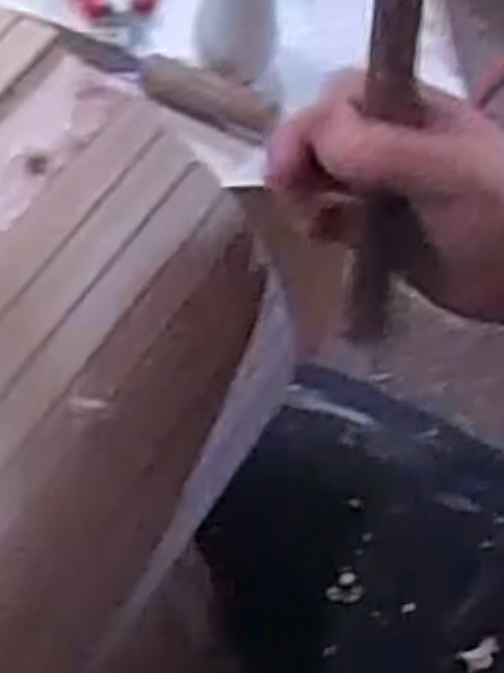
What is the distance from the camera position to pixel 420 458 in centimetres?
69.1

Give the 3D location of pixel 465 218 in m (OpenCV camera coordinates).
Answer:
(0.085, -0.047, 0.484)

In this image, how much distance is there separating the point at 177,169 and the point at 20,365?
11.9cm

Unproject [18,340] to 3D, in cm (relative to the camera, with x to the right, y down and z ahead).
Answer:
(-9.3, 0.2, 47.0)

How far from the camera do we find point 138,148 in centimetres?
52.2

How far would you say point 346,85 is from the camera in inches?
20.01

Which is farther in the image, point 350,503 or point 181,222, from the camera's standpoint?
point 350,503

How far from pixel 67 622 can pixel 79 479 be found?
0.065m

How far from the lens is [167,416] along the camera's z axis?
528mm

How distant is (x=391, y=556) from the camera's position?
638 millimetres

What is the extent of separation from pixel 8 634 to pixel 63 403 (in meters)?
0.098

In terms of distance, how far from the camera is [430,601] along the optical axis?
0.604 meters

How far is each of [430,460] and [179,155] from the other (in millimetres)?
256

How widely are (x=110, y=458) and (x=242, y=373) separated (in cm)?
9.3

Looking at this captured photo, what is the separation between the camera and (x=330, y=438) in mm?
720

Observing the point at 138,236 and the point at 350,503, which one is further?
the point at 350,503

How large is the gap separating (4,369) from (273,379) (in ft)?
0.538

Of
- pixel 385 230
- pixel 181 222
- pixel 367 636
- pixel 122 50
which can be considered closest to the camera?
pixel 385 230

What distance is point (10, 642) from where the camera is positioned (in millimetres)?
478

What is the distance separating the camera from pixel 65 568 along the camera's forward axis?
49.4 cm

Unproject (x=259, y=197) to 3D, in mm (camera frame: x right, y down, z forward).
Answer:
(5, -108, 936)

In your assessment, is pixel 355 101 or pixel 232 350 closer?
pixel 355 101

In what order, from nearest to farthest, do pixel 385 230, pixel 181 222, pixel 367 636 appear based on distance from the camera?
1. pixel 385 230
2. pixel 181 222
3. pixel 367 636
